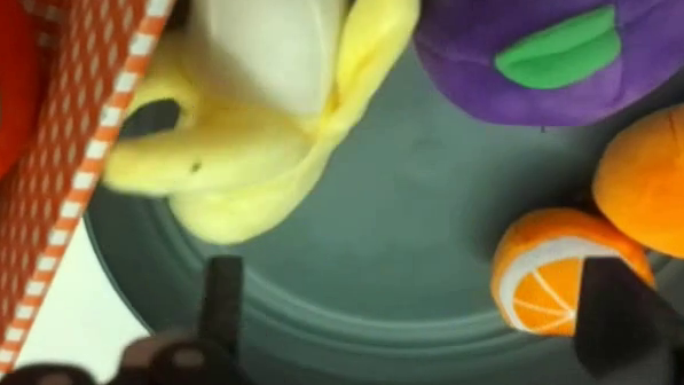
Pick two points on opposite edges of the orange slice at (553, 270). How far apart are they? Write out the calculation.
Real span: about 5.2 cm
Opposite edges: (497, 306), (618, 230)
Apparent span = sqrt((618 - 497)^2 + (306 - 230)^2) = 143 px
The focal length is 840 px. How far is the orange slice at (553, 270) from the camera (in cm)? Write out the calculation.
Distance from the camera = focal length * real span / apparent span = 840 * 5.2 / 143 = 30.5 cm
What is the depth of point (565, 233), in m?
0.310
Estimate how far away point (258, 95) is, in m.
0.230
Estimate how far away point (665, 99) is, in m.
0.299
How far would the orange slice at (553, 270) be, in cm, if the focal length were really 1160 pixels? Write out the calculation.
Distance from the camera = focal length * real span / apparent span = 1160 * 5.2 / 143 = 42.2 cm
